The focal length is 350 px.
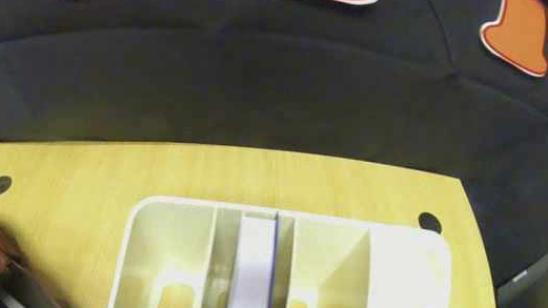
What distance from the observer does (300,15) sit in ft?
1.283

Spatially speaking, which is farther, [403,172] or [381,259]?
[403,172]

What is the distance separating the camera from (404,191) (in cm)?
65.9

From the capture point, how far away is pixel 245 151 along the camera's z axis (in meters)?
0.661

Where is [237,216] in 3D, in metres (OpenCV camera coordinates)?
(-0.037, 0.070, 0.338)

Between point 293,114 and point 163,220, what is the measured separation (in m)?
0.308

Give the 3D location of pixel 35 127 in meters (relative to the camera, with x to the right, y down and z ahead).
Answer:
(-0.453, -0.083, 0.557)

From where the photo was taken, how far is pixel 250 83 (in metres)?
0.501

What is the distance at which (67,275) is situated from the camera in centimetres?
40.8

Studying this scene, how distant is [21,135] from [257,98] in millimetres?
489

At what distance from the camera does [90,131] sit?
1.920ft

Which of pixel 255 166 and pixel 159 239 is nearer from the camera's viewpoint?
pixel 159 239

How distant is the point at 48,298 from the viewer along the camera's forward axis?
0.326m

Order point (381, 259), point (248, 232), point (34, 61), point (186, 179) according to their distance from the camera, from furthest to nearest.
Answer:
point (186, 179) → point (34, 61) → point (381, 259) → point (248, 232)

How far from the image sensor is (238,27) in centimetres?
41.0

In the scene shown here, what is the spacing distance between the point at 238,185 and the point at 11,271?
15.76 inches

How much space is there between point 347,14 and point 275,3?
8.7 centimetres

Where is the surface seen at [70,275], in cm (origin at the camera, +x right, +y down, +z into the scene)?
(-29.5, 20.3, 40.9)

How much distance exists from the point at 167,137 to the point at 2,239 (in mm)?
360

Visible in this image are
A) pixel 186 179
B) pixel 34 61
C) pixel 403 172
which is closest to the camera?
pixel 34 61

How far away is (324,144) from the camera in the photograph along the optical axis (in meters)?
0.640

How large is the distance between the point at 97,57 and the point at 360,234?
426 mm

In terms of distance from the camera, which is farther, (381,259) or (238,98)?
(238,98)
